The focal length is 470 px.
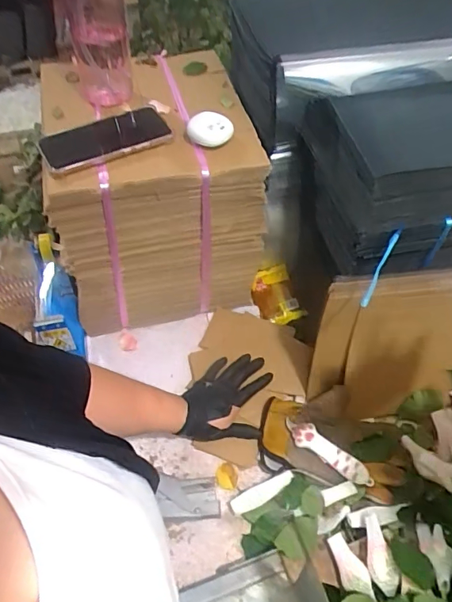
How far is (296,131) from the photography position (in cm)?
65.0

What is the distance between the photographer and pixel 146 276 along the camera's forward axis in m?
0.691

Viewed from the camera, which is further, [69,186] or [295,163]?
[295,163]

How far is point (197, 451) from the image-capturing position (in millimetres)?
665

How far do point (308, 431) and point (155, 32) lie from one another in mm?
1017

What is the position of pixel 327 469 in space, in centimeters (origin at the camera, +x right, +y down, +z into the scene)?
(13.5, 22.4, 62.3)

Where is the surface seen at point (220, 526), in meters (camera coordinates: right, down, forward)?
(-0.008, 0.290, 0.602)

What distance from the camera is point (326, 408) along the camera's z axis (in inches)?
26.16

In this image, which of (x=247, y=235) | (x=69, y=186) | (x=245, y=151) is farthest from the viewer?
(x=247, y=235)

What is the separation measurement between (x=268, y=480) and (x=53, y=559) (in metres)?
0.395

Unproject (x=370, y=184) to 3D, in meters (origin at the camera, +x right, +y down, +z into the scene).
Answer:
(0.157, -0.126, 0.509)

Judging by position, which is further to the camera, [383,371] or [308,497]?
[383,371]

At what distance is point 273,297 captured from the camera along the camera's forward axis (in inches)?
31.90

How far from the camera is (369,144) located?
756 mm

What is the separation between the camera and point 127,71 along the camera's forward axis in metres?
0.634

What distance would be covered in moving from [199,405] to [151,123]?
1.289 feet

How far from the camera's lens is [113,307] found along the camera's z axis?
0.719 m

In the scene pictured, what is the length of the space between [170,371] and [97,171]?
0.330 m

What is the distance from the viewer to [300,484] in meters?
0.606

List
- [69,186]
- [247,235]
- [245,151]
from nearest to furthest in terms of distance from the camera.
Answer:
[69,186]
[245,151]
[247,235]

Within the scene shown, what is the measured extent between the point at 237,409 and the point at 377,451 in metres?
0.198

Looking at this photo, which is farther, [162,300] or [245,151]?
[162,300]
